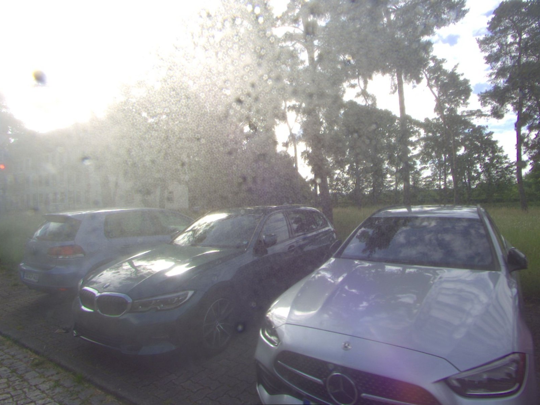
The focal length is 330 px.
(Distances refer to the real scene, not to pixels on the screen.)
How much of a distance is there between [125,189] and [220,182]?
3637 centimetres

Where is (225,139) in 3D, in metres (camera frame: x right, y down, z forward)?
(-1.19, -1.64, 9.06)

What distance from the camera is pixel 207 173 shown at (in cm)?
2508

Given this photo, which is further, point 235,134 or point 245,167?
point 245,167

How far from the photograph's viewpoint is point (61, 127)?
23.6m

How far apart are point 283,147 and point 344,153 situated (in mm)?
4458

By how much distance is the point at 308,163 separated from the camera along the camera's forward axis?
9857 mm

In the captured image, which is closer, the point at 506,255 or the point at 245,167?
the point at 506,255

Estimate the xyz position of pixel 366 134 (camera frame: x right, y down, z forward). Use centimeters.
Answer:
(331, -225, 1121)

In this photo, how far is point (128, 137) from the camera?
29674mm

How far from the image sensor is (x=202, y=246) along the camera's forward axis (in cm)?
447

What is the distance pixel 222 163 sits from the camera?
82.5ft

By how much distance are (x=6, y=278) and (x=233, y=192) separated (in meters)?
18.0

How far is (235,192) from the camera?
25045 mm

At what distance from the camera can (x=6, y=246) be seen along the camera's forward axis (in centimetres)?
876

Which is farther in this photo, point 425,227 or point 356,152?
point 356,152

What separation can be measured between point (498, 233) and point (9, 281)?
8.25m

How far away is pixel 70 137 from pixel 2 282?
1715 centimetres

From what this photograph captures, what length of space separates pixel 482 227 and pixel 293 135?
686 centimetres

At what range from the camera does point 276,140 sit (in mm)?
24260

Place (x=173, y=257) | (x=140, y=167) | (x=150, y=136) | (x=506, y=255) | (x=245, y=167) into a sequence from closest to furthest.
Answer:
(x=506, y=255) < (x=173, y=257) < (x=245, y=167) < (x=140, y=167) < (x=150, y=136)

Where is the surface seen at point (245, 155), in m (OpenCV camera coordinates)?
(-1.70, -3.21, 23.73)

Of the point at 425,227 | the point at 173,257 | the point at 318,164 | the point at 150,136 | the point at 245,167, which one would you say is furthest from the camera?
the point at 150,136
